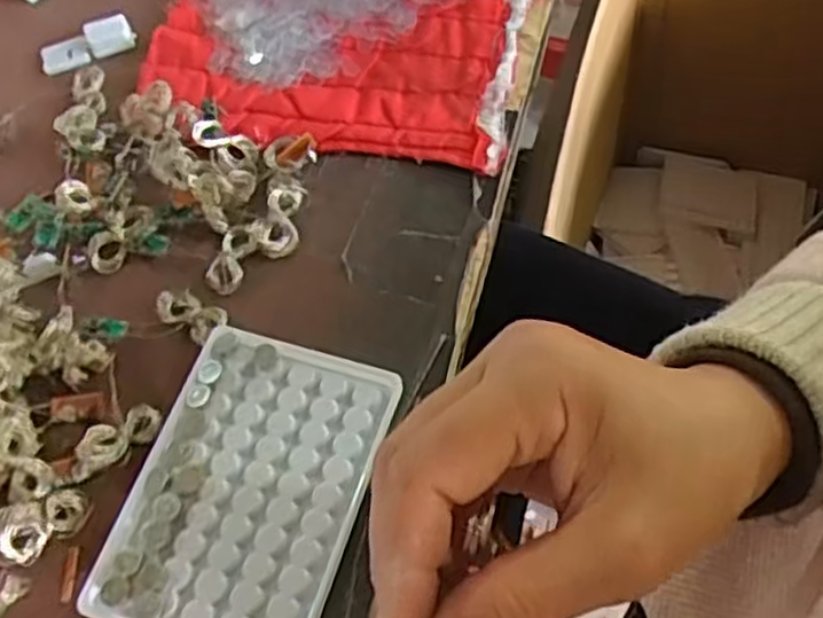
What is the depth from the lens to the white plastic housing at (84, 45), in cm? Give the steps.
Edge pixels: (40, 63), (134, 31)
Actual size across the line of sight: about 5.9 cm
Size in pixels = sqrt((134 - 40)^2 + (63 - 31)^2) = 99 px
Focal length: about 820 px
Distance = focal length * actual size / size in pixels = 820 * 5.9 / 99 = 48.9 cm
